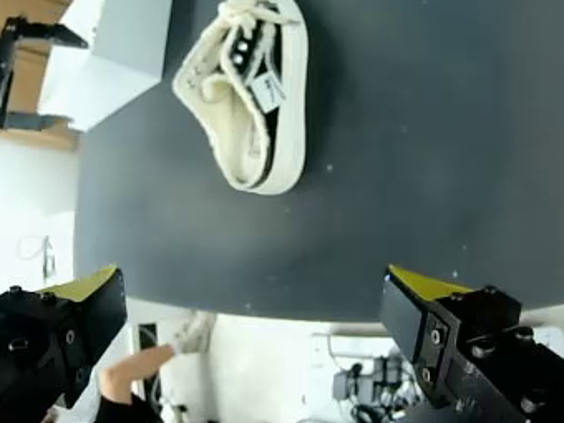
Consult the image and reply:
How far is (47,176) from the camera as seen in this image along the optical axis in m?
1.369

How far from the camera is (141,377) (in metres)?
1.324

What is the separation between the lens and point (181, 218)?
479 mm

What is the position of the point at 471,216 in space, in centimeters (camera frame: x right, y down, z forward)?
(14.9, 0.9, 24.9)

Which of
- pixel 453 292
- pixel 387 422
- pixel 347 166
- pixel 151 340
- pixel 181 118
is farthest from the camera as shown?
pixel 151 340

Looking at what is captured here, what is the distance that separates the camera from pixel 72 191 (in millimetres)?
1469

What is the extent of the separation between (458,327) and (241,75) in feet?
0.929

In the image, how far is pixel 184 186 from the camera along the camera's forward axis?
479mm

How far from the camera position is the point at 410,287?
10.1 centimetres

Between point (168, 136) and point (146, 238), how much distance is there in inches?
6.54

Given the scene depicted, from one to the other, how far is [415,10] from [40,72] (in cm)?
160.7

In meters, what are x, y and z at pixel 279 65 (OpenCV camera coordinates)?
(-0.001, -0.146, 0.334)

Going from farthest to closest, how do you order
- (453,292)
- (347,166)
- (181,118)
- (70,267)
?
(70,267) → (181,118) → (347,166) → (453,292)

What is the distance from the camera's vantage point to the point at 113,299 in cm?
10.4

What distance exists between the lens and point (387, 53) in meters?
0.299

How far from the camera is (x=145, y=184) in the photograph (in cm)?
55.3

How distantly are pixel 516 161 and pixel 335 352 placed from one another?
0.908m

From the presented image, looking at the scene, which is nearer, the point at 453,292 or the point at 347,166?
the point at 453,292

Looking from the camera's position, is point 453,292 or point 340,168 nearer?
point 453,292

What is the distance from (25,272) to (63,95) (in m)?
1.127

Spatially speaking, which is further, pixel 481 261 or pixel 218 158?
pixel 218 158

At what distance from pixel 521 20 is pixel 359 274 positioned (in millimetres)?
266

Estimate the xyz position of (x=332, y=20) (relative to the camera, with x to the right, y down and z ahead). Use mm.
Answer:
(58, -204, 340)
